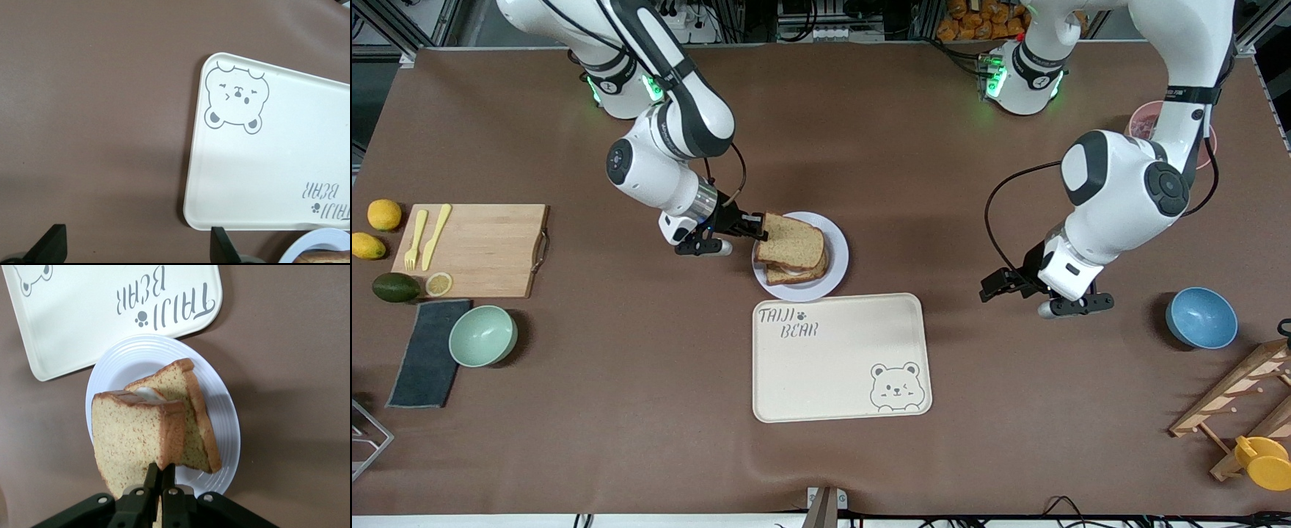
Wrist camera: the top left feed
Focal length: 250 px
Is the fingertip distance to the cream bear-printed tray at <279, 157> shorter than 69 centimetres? Yes
